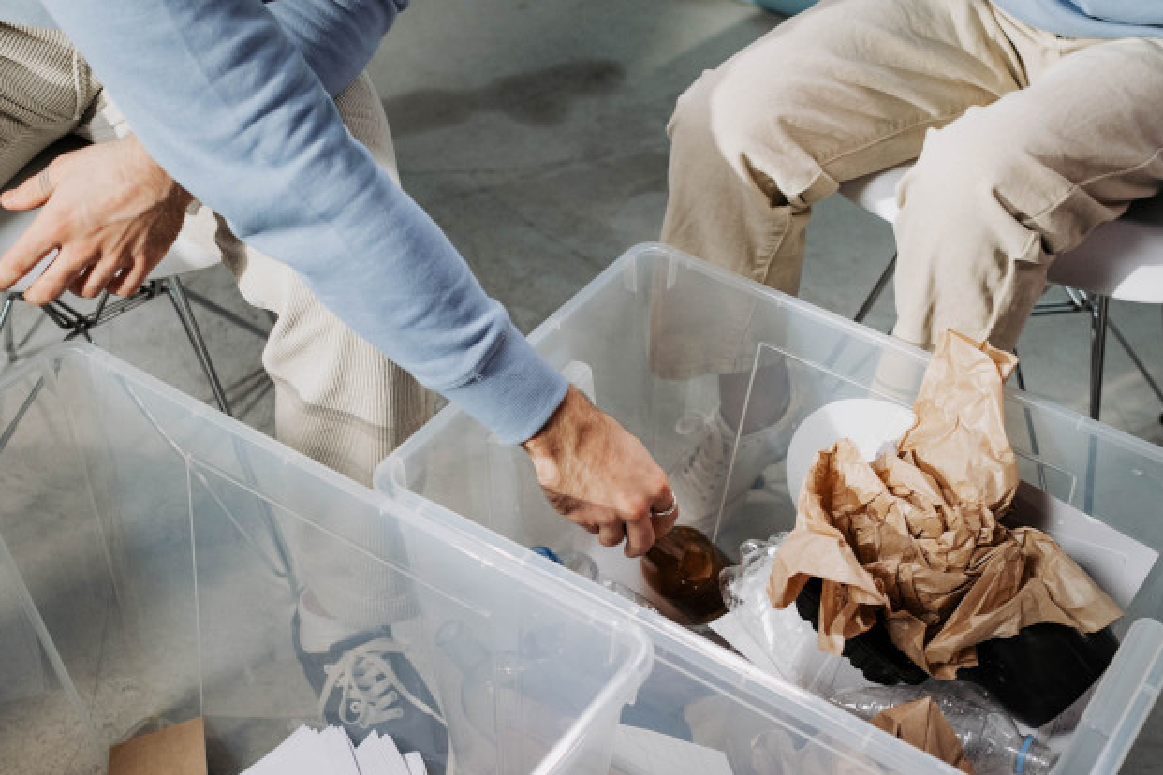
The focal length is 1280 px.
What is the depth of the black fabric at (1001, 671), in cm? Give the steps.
Opposite edges: (797, 613), (1109, 665)
Physical size ≈ 23.9 cm
Apparent size = √((1109 − 797)² + (665 − 613)²) = 316 px
Depth = focal length × physical size / apparent size = 1280 × 23.9 / 316 = 96.8 cm
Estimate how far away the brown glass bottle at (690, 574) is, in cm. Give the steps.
Opposite edges: (658, 540), (724, 614)
Physical size ≈ 9.0 cm
Apparent size = √((724 − 658)² + (614 − 540)²) = 99 px
Depth = focal length × physical size / apparent size = 1280 × 9.0 / 99 = 116.4 cm
